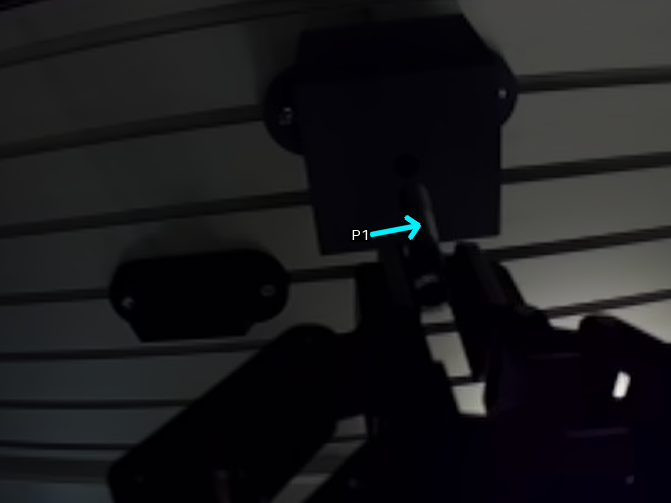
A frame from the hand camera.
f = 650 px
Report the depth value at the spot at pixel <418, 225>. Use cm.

18.8

